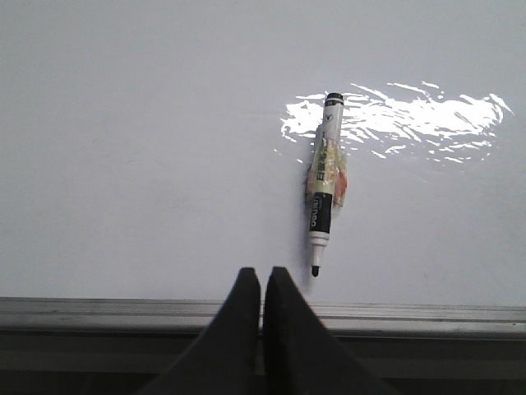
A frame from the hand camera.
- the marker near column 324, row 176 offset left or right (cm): right: 4.5
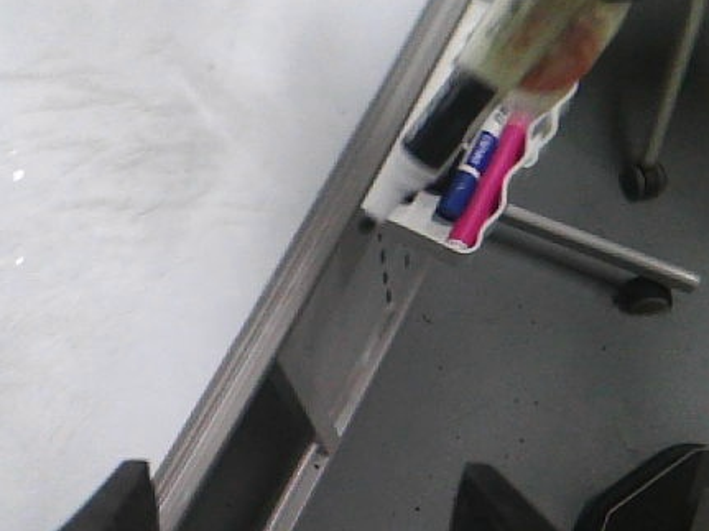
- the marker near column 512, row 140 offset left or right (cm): right: 13.9
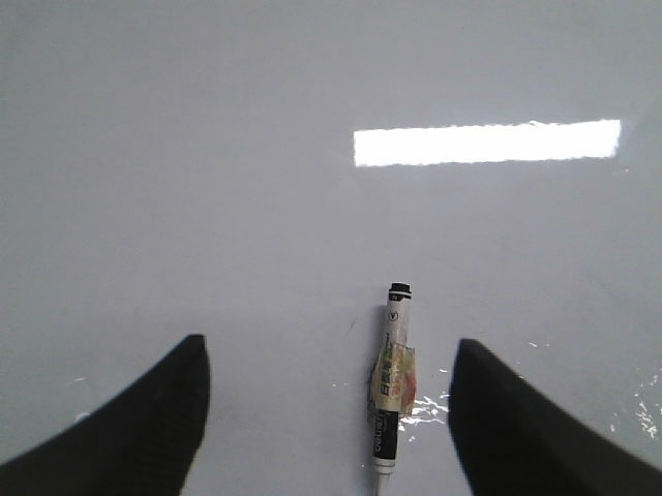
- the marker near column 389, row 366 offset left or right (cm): right: 3.8
